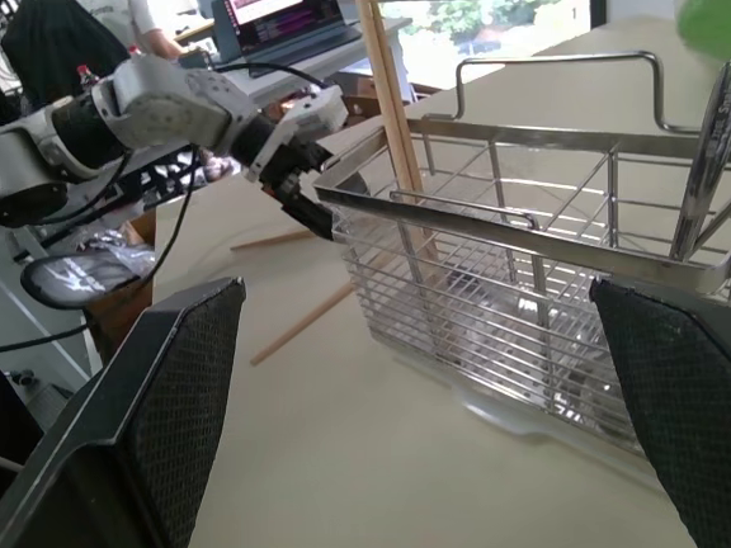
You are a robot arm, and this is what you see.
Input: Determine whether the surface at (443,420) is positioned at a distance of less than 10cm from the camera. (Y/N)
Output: N
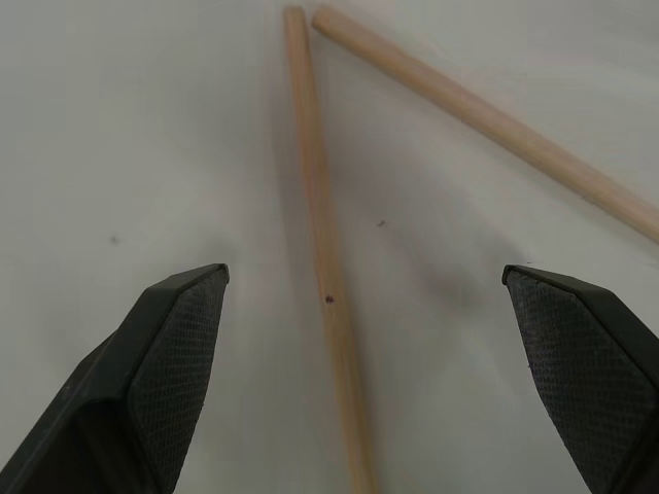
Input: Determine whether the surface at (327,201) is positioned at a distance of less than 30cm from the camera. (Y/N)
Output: Y
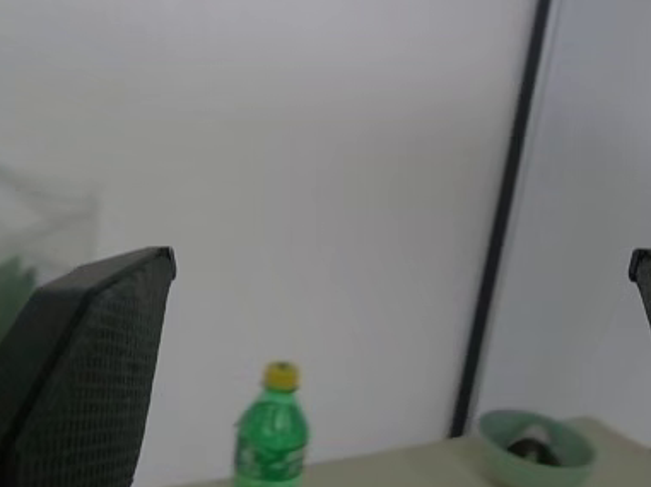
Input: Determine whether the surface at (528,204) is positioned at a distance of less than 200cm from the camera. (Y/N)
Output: Y
